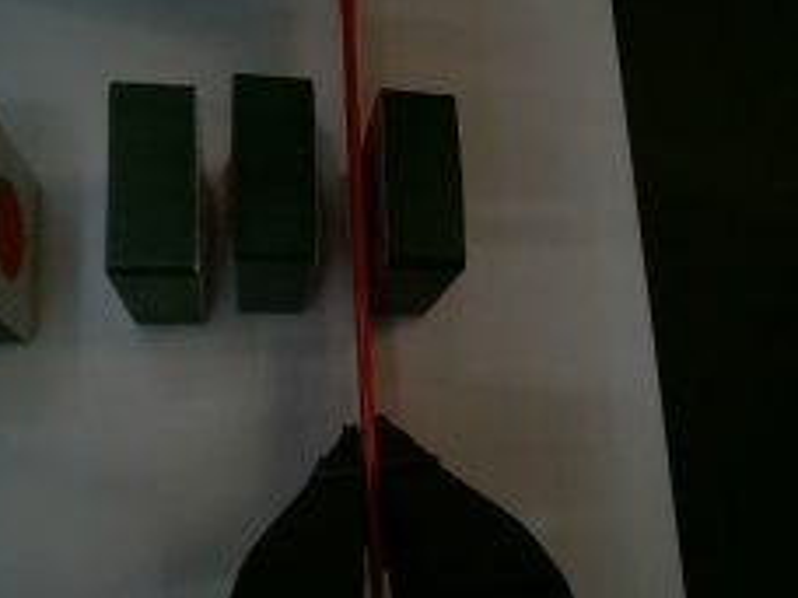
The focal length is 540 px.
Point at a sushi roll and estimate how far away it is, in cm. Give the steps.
Position in the image: (271, 197)
Edges: (232, 194), (313, 194)
Span in pixels = 313 - 232 = 81 px
Real span ≈ 1.7 cm
Distance = focal length * real span / span in pixels = 540 * 1.7 / 81 = 11.3 cm
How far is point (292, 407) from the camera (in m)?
0.15
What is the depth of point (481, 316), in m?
0.16
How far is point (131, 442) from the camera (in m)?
0.14
